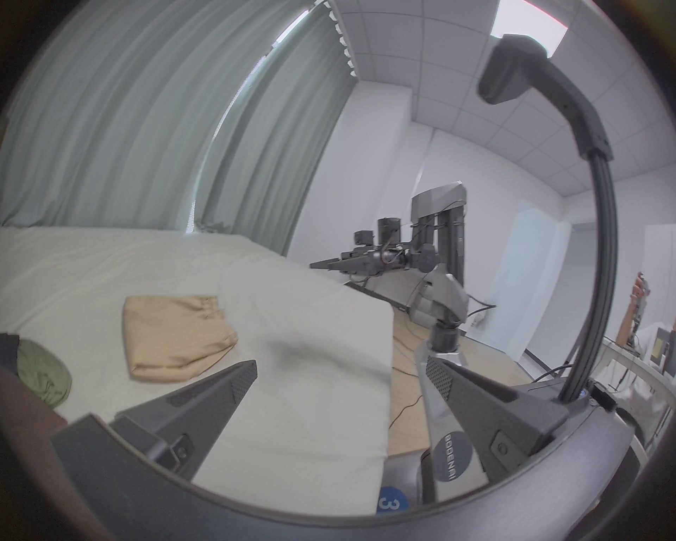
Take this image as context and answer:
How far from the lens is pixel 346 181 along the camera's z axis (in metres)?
2.080

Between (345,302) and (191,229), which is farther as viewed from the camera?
(191,229)

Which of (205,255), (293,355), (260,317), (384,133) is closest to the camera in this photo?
(293,355)

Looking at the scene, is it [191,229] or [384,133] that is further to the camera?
[384,133]

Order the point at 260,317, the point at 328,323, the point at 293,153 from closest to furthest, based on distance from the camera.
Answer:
1. the point at 260,317
2. the point at 328,323
3. the point at 293,153

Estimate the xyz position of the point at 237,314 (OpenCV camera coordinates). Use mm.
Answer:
(-299, 130, 493)

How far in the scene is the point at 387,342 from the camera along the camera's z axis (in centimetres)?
69.3

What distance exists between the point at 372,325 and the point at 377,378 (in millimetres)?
355

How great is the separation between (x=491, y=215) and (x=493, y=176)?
67.6 centimetres

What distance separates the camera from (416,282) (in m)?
2.604

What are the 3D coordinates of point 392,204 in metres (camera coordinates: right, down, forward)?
(0.841, -1.014, 2.640)

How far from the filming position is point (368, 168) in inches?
78.94

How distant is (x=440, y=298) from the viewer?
0.401m

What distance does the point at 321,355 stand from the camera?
1.574 ft

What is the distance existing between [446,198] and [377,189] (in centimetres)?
206.3

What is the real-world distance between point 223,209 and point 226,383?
1.572 m

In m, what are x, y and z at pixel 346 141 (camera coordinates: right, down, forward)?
(0.116, -1.637, 2.004)

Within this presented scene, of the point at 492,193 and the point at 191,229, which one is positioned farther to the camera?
the point at 492,193

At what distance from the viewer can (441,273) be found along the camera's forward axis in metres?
0.388

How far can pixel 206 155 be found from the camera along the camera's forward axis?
92.6 cm

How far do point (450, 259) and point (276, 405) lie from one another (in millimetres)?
469

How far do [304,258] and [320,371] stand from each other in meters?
1.947

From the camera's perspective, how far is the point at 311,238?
88.34 inches
